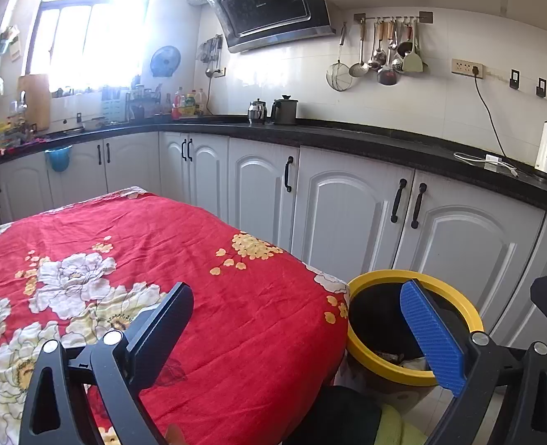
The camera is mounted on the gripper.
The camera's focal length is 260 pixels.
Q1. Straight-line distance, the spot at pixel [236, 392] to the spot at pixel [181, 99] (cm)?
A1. It comes to 208.3 cm.

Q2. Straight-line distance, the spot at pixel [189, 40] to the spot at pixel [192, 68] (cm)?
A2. It comes to 29.8 cm.

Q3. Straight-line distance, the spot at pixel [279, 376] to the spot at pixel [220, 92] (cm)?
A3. It comes to 208.5 cm.

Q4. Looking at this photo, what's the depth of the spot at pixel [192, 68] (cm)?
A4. It's roughly 199.6 cm from the lens.

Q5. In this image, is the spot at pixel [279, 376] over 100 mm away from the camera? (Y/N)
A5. Y.

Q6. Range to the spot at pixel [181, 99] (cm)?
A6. I'd say 178.8 cm.

